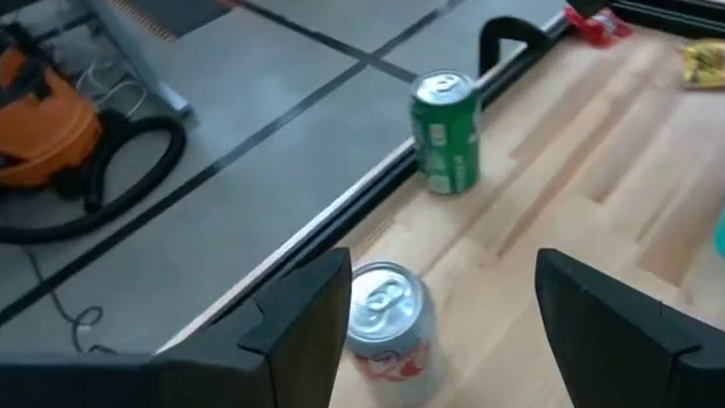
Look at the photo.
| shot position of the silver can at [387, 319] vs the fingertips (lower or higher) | lower |
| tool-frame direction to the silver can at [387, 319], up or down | down |
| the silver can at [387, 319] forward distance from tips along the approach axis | 11.6 cm |
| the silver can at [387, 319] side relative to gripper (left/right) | left |
